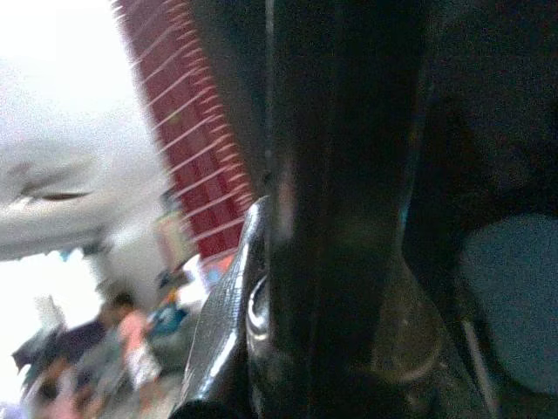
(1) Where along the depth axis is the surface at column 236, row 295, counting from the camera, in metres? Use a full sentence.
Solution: In this image, the depth of the surface at column 236, row 295 is roughly 0.065 m.
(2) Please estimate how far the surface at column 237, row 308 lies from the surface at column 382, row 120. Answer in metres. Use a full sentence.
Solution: The distance separating the surface at column 237, row 308 and the surface at column 382, row 120 is roughly 0.040 m.
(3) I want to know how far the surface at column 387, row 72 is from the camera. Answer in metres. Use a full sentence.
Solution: From the lens, the surface at column 387, row 72 is about 0.050 m away.
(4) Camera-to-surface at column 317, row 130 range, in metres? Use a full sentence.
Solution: From where the picture was taken, the surface at column 317, row 130 is about 0.053 m away.
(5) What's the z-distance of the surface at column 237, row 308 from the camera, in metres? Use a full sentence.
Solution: The camera is separated from the surface at column 237, row 308 by 0.064 m.
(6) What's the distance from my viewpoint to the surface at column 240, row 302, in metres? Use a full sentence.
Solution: The depth of the surface at column 240, row 302 is 0.064 m.
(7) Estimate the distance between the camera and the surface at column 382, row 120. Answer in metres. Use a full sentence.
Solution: The camera sees the surface at column 382, row 120 at a depth of 0.052 m.
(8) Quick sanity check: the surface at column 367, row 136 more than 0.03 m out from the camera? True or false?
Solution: True
